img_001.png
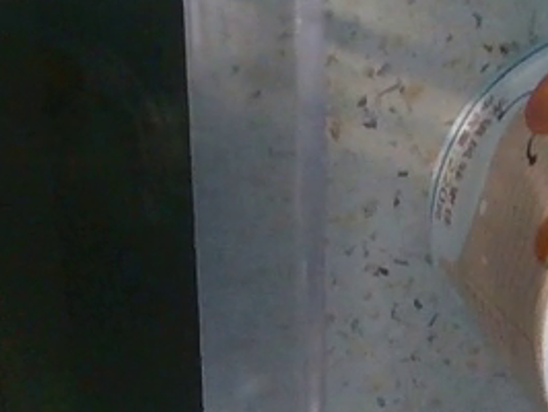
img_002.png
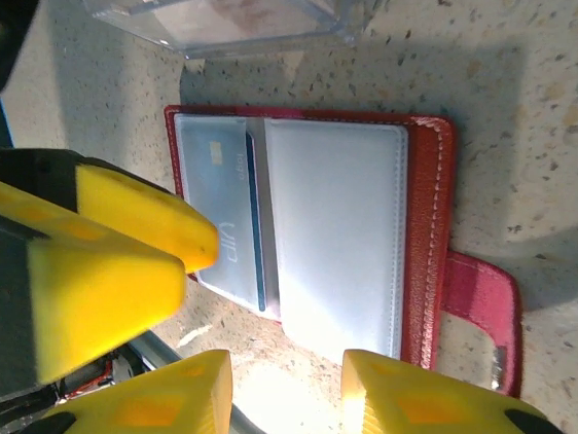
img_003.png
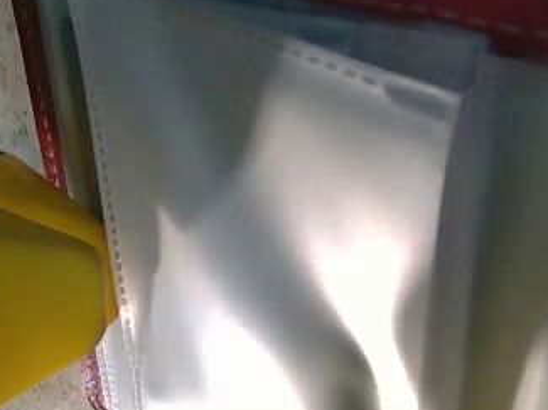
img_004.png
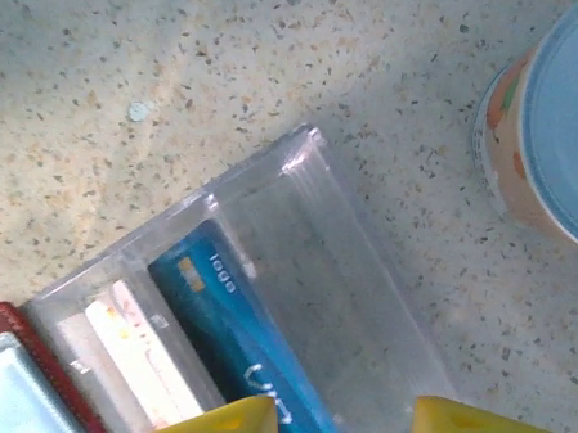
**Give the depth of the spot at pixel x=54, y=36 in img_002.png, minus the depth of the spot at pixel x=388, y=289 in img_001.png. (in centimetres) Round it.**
16

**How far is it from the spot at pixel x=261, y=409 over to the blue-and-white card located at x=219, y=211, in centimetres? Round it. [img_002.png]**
13

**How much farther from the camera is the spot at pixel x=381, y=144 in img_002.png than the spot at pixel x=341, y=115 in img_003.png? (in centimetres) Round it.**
6

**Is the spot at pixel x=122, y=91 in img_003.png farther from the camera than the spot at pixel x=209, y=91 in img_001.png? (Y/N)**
N

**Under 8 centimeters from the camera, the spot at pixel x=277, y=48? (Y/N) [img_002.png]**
N

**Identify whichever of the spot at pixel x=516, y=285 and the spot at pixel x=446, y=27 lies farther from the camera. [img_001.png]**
spot at pixel x=446, y=27

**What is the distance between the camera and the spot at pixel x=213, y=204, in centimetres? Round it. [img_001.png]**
16

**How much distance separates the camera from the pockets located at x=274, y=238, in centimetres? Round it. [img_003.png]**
8

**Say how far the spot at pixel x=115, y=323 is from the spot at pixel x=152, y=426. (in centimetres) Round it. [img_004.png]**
4

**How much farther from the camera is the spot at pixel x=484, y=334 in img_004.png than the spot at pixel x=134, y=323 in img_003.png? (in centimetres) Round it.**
7

